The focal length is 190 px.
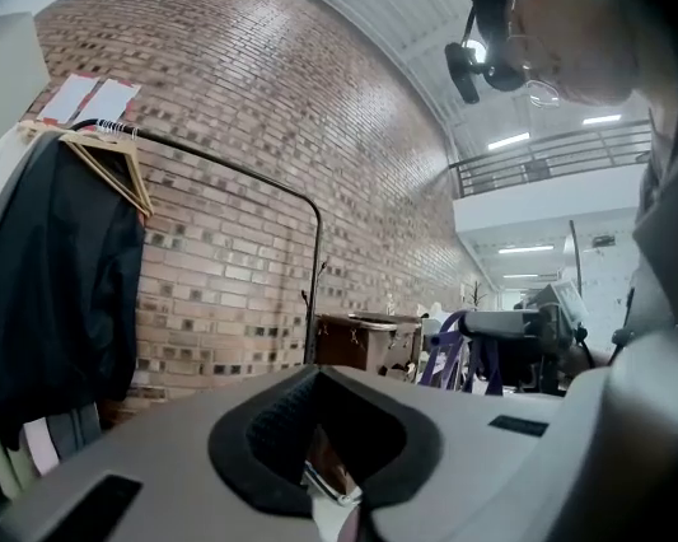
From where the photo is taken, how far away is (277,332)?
901 mm

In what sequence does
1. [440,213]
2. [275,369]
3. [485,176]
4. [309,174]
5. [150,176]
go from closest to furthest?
1. [150,176]
2. [275,369]
3. [309,174]
4. [440,213]
5. [485,176]

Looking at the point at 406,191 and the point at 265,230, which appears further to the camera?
the point at 406,191

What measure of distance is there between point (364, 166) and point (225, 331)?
1527mm

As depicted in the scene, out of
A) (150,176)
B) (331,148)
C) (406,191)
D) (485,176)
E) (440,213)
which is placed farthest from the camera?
(485,176)

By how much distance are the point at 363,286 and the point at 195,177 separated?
1187mm

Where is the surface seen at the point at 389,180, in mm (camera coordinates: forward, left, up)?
(1744, -501, 874)

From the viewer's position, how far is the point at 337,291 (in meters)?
1.192

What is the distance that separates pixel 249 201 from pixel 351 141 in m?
1.056

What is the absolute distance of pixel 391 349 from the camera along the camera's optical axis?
2.618 ft

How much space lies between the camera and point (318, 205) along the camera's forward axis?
1.118 meters

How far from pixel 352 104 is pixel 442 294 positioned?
8.381 feet

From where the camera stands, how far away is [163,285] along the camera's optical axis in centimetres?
56.7

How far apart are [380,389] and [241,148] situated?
1099 millimetres

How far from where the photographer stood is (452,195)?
3529 millimetres

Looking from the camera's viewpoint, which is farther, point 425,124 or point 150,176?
point 425,124

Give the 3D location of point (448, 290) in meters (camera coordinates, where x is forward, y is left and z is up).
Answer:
(2.828, -1.709, -0.305)

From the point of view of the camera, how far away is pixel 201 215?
676 millimetres

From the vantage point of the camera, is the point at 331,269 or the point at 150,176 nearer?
the point at 150,176

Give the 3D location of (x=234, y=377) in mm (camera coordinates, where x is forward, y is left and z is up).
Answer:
(735, 466, -490)

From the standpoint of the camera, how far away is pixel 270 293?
2.902 ft

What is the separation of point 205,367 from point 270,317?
37.1 centimetres

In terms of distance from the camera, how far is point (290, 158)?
3.261 feet
